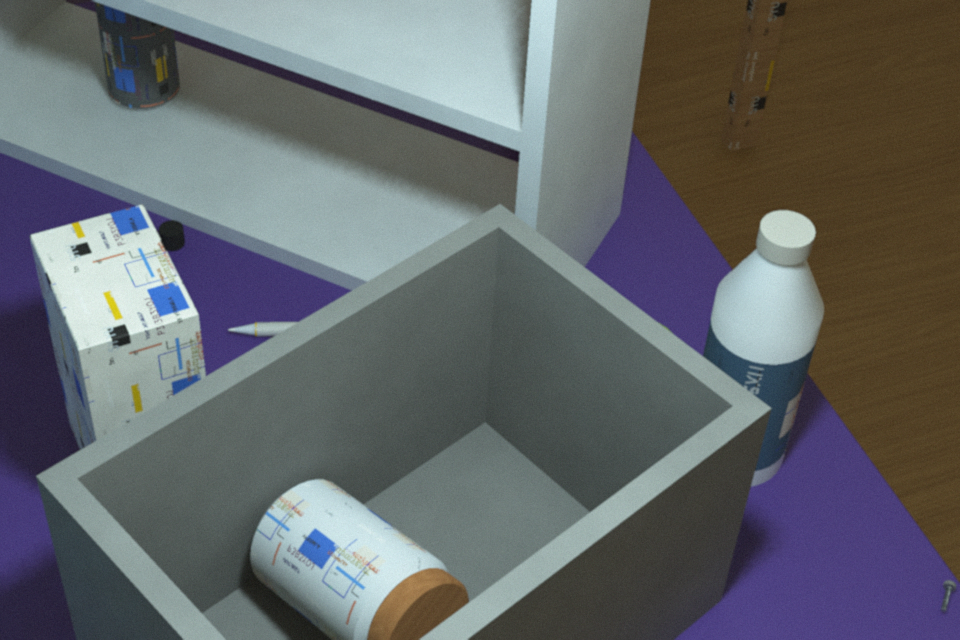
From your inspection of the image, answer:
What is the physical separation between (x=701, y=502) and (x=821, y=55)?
6.450 ft

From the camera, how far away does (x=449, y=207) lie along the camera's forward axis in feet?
3.726

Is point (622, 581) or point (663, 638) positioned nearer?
point (622, 581)

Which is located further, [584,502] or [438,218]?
[438,218]

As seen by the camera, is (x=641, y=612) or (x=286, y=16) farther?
(x=286, y=16)

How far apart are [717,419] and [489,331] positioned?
0.632ft

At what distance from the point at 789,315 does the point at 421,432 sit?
230mm

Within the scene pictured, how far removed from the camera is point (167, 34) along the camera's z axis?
1.160m

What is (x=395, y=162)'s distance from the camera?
1167 mm

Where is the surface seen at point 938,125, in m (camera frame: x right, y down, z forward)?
(0.723, -0.307, 2.539)

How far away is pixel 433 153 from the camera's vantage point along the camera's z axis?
3.857ft

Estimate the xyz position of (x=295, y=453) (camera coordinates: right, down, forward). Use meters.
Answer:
(-0.101, 0.073, 0.880)

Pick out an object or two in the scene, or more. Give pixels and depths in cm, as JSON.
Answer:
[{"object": "jar", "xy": [350, 567], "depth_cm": 83.9}, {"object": "bottle", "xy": [769, 327], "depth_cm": 89.3}]

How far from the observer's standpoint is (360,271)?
1.087 meters

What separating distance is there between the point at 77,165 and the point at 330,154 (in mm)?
180

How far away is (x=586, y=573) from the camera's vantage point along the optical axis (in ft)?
2.497

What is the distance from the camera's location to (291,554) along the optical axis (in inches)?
33.88

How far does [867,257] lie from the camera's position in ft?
7.608
